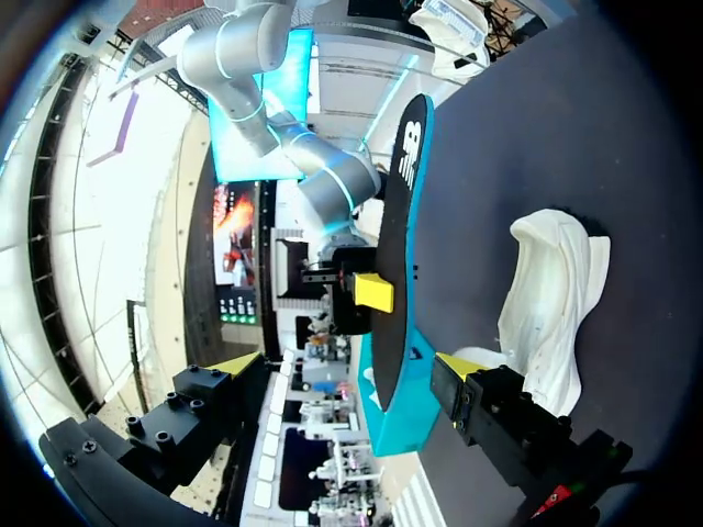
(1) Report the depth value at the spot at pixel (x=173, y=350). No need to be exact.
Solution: That's 427 centimeters.
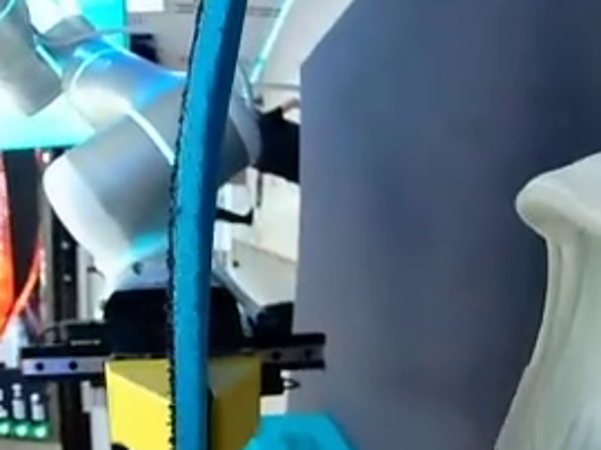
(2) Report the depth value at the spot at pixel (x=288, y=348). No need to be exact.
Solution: That's 20 centimeters.
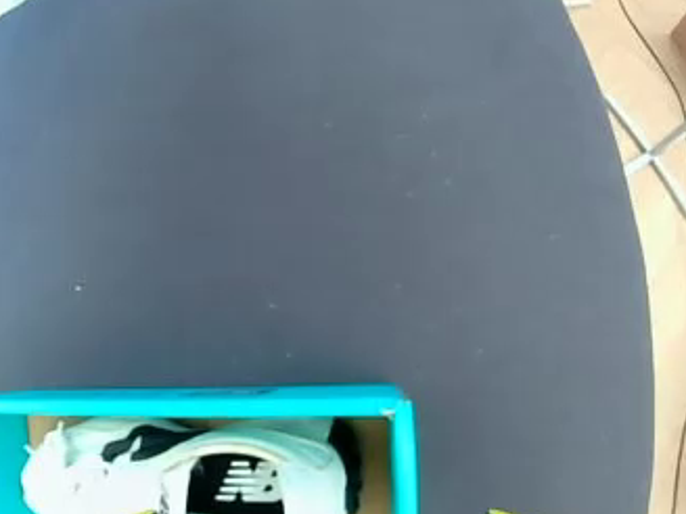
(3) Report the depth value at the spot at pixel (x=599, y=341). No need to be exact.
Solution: That's 32 centimeters.
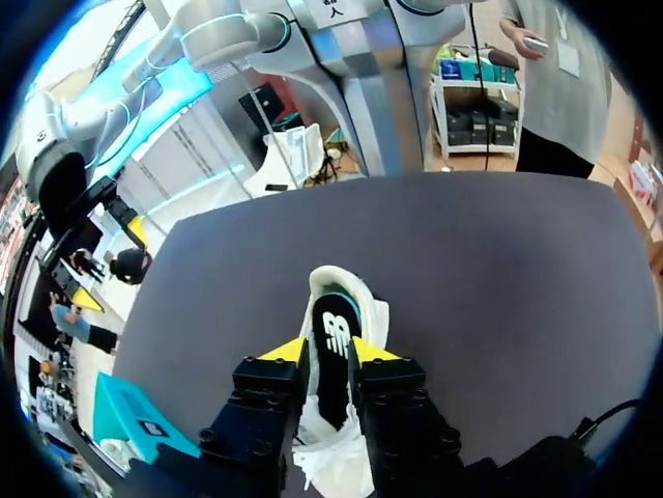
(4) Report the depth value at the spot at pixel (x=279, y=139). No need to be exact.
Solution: That's 141 centimeters.
